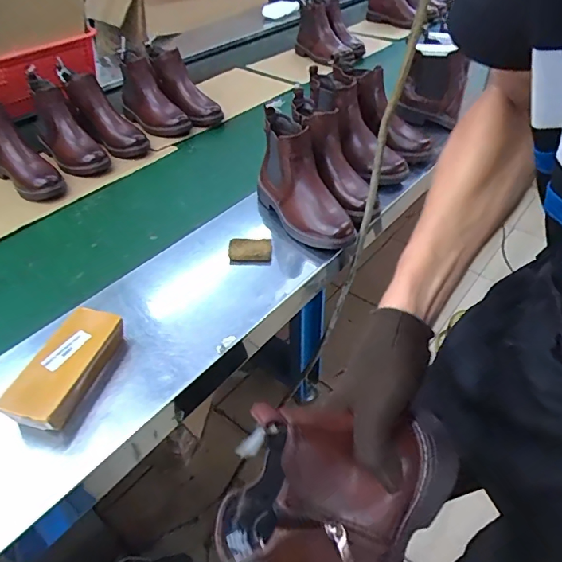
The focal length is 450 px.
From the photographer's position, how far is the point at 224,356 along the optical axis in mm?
592

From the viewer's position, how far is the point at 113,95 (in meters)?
1.299

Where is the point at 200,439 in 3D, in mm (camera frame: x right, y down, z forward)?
(-220, 436, 1234)

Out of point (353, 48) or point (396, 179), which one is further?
point (353, 48)

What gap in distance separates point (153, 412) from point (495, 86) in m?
0.481

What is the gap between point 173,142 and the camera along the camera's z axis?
107.5cm

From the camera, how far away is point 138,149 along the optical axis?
1012 millimetres

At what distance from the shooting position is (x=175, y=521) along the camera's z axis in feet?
3.758

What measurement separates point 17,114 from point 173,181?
434 mm

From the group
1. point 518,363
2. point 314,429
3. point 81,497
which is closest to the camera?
point 314,429

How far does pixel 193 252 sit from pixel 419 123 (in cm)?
61.2

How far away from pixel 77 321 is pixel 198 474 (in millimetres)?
788

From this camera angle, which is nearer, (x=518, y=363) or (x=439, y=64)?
(x=518, y=363)

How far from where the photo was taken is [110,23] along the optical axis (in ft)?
5.032

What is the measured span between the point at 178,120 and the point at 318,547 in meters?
1.002

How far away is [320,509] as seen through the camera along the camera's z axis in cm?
30.1

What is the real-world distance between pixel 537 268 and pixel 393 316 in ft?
0.653

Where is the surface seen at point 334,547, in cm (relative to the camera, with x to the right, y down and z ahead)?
(3.6, 17.8, 29.9)

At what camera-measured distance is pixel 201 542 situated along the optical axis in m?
1.072

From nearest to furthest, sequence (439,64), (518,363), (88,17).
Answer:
(518,363)
(439,64)
(88,17)

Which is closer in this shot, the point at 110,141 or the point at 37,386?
the point at 37,386

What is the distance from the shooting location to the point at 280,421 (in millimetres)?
284

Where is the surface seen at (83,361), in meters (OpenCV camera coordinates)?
(-0.240, 0.097, 0.545)
